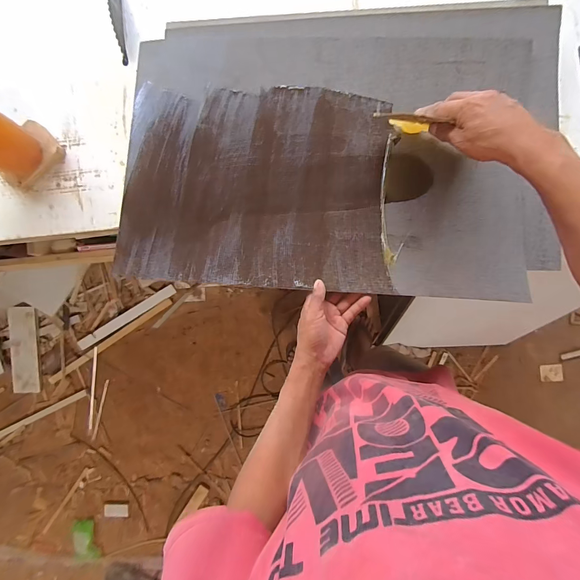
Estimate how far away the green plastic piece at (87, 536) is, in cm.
129.2
